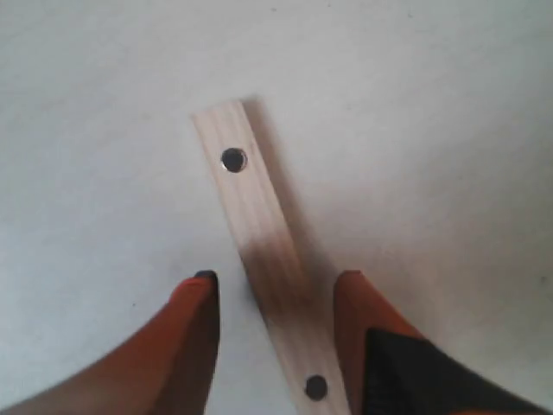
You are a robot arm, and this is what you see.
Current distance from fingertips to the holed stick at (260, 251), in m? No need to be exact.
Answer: roughly 0.02 metres
